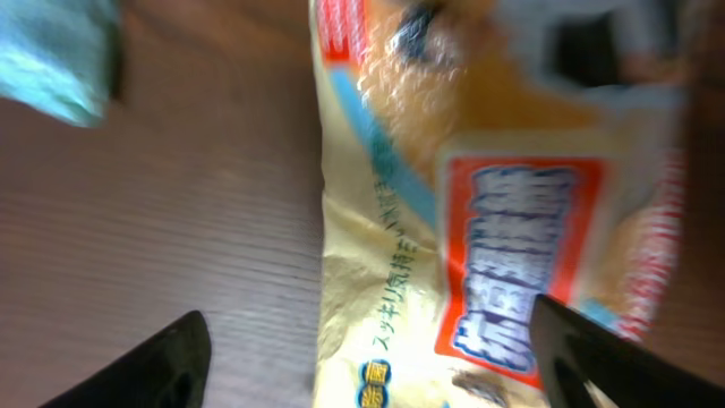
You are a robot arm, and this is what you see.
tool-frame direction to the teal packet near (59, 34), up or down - up
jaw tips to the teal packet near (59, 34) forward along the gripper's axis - 8 centimetres
